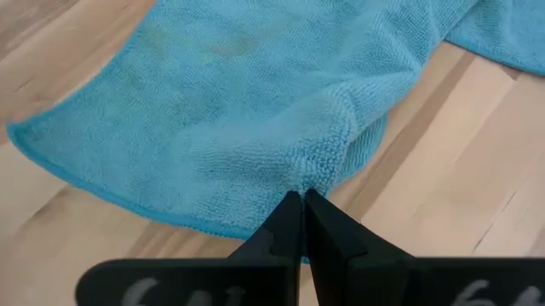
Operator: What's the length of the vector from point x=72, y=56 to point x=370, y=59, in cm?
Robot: 19.1 cm
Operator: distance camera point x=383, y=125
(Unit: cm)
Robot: 18.4 cm
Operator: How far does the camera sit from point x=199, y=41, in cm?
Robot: 18.2 cm
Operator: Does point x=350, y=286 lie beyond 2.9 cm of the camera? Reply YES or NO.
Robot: YES
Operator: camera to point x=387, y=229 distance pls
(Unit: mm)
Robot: 182 mm
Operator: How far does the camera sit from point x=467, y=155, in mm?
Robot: 197 mm
